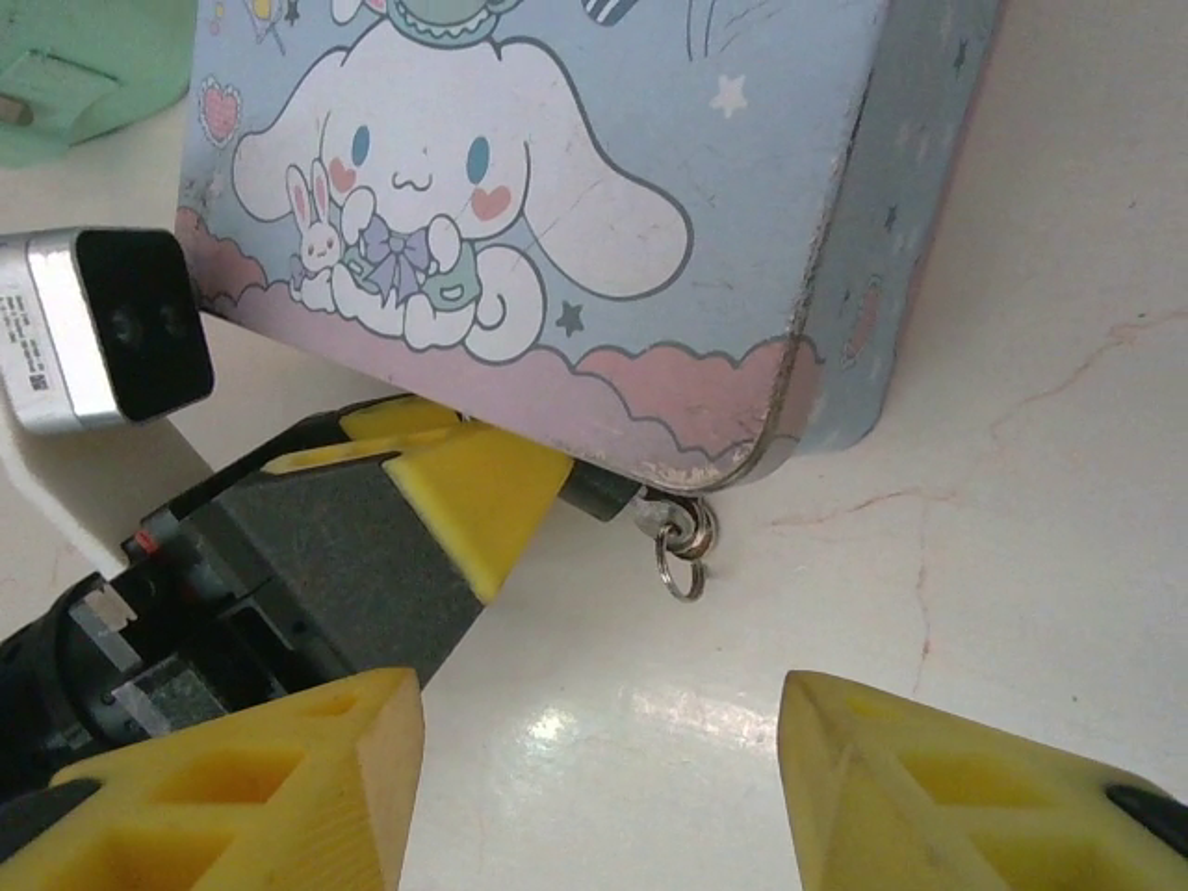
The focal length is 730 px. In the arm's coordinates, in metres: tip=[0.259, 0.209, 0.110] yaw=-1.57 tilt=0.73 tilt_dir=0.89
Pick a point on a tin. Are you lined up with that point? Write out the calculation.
Tin: pixel (615, 205)
Where the gripper would land if it went straight down: (834, 575)
Offset right in the picture ~ -0.013 m
Offset up in the picture ~ 0.071 m
Picture right, in the arm's axes = (cos(yaw), sin(yaw)) = (cos(-1.57), sin(-1.57)) = (0.001, -1.000)
Picture up, in the arm's axes = (-sin(yaw), cos(yaw)) = (1.000, 0.001)
Move = offset right * picture right + offset up * picture up = -0.013 * (0.001, -1.000) + 0.071 * (1.000, 0.001) = (0.071, 0.013) m
Goal = tip + move = (0.259, 0.209) + (0.071, 0.013) = (0.330, 0.222) m
Length of the move = sqrt(0.071**2 + 0.013**2) = 0.072 m
Lined up (within 0.02 m)? 0.072 >= 0.02, so no
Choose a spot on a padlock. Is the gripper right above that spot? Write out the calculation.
Padlock: pixel (602, 490)
Where the gripper would land if it went straight down: (834, 575)
Offset right in the picture ~ -0.054 m
Offset up in the picture ~ 0.018 m
Picture right, in the arm's axes = (cos(yaw), sin(yaw)) = (cos(-1.57), sin(-1.57)) = (0.001, -1.000)
Picture up, in the arm's axes = (-sin(yaw), cos(yaw)) = (1.000, 0.001)
Move = offset right * picture right + offset up * picture up = -0.054 * (0.001, -1.000) + 0.018 * (1.000, 0.001) = (0.018, 0.054) m
Goal = tip + move = (0.259, 0.209) + (0.018, 0.054) = (0.277, 0.263) m
Length of the move = sqrt(0.018**2 + 0.054**2) = 0.057 m
Lined up (within 0.02 m)? 0.057 >= 0.02, so no
